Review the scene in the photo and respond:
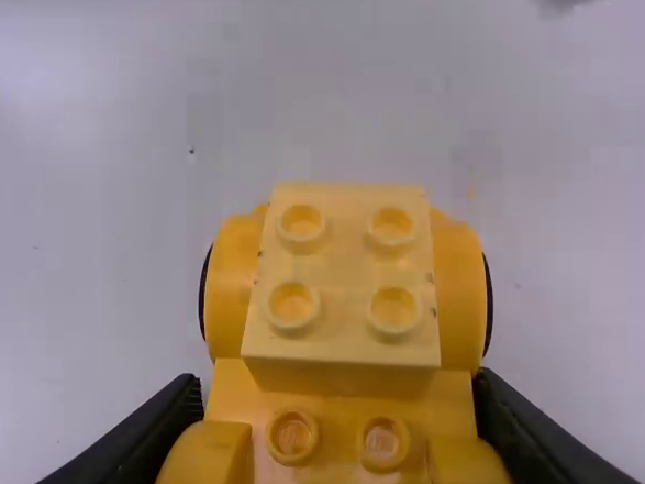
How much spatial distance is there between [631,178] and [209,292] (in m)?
0.133

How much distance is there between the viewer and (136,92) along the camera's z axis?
0.554ft

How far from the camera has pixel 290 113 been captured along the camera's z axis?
0.157m

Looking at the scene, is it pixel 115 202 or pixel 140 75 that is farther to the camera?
pixel 140 75

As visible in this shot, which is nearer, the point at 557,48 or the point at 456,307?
the point at 456,307

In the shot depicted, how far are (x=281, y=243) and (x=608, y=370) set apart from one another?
0.087 meters

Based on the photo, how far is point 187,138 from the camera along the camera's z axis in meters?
0.154

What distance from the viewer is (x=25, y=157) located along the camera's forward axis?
153 mm

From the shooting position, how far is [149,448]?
6.5 cm

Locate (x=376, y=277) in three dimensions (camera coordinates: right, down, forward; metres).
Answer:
(0.009, 0.006, 0.072)

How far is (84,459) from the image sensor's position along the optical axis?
0.200ft

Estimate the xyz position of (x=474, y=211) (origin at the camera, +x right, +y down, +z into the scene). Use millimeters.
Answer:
(46, -9, 130)

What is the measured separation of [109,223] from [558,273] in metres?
0.134

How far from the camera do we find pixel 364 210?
0.261 ft

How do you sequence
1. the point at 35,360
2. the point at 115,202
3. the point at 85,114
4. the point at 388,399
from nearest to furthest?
the point at 388,399 → the point at 35,360 → the point at 115,202 → the point at 85,114

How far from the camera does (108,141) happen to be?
15.5cm

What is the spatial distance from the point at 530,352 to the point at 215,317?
77 millimetres

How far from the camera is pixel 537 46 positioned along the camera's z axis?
170 millimetres

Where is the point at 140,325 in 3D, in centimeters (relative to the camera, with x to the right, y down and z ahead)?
(-4.9, 2.2, 11.6)

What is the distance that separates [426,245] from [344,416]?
0.033m

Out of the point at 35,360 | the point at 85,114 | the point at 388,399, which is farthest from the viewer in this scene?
the point at 85,114
